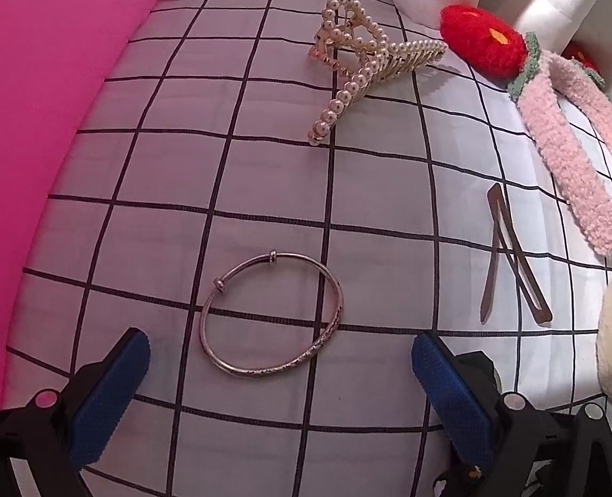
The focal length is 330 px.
- Of point (519,14) and point (80,204), which lies nearer to the camera?
- Point (80,204)
- Compare the depth of point (441,312) and point (547,160); which is closer to the camera?
- Point (441,312)
- If I'm looking through this camera, how far away is point (40,162)?
- 10.8 cm
- is the camera less than 26 cm away from point (411,406)
Return a boolean.
- True
- Report the point-to-point distance between point (547,160) and point (56,187).
- 26.9 cm
- Depth estimate for point (56,187), please.
- 12.6 cm
